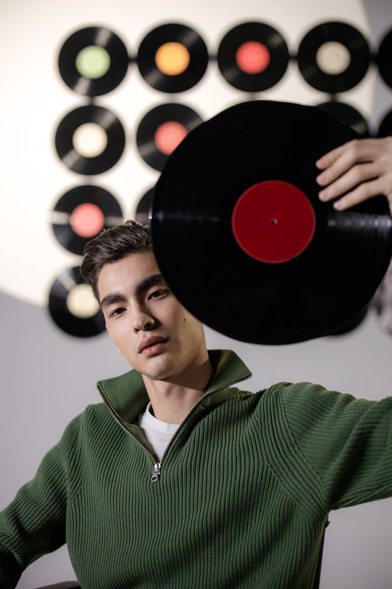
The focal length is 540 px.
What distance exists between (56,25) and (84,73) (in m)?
0.21

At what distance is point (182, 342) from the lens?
1137 mm

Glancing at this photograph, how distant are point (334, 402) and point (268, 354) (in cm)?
90

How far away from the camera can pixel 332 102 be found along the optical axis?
187 centimetres

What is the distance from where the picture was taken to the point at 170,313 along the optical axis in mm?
1130

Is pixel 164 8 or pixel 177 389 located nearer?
pixel 177 389

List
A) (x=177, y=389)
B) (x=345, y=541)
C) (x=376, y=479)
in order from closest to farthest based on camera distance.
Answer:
1. (x=376, y=479)
2. (x=177, y=389)
3. (x=345, y=541)

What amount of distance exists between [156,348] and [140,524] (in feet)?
1.16

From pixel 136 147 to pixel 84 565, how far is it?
1.35m

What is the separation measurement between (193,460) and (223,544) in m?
0.16

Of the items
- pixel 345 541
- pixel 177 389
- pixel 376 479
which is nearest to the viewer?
pixel 376 479

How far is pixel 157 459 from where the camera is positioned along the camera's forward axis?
1.14 meters

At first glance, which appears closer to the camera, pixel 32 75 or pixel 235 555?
pixel 235 555

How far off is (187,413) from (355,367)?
3.05ft

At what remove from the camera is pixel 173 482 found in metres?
1.08

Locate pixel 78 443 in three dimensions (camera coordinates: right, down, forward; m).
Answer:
(-0.28, 0.35, 1.26)

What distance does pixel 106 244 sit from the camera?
1.21m

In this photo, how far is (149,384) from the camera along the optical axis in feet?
3.97

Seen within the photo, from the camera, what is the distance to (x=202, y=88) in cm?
191

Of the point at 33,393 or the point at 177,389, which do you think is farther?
the point at 33,393

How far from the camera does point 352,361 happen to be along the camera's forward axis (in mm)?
1887

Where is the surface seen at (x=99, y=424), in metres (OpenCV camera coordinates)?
(-0.22, 0.30, 1.26)

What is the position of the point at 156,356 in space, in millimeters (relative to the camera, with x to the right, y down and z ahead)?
(-82, 127, 1108)
